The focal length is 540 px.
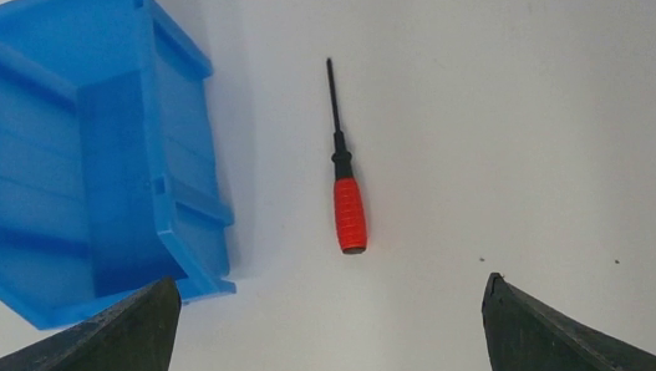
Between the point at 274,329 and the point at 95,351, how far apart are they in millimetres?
330

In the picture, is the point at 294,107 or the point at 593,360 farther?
the point at 294,107

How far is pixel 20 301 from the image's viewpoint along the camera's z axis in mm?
380

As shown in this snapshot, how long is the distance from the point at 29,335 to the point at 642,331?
0.494 meters

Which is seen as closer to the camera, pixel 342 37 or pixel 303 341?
pixel 303 341

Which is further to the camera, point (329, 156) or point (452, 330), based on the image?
point (329, 156)

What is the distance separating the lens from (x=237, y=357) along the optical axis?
0.416 m

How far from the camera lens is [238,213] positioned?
44.5 cm

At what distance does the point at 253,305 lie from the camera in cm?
42.3

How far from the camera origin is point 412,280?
39.9 centimetres

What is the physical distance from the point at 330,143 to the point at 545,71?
174mm

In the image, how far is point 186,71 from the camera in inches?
17.60

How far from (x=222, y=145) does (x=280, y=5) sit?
5.24 inches

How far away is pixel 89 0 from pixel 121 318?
36.7 cm

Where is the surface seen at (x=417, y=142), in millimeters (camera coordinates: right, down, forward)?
(70, -33, 423)

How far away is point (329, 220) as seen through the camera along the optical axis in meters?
0.425

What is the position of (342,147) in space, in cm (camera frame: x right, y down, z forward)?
(1.2, -2.9, 42.9)

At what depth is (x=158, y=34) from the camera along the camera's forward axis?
408 mm

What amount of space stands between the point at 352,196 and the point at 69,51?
0.271 m

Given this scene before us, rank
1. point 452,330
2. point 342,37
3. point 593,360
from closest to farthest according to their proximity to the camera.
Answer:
point 593,360, point 452,330, point 342,37

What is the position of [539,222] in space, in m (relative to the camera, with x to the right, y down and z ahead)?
(0.154, 0.027, 0.387)

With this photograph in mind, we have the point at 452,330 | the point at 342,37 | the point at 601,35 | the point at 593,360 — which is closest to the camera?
the point at 593,360

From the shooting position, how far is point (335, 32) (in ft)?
1.522
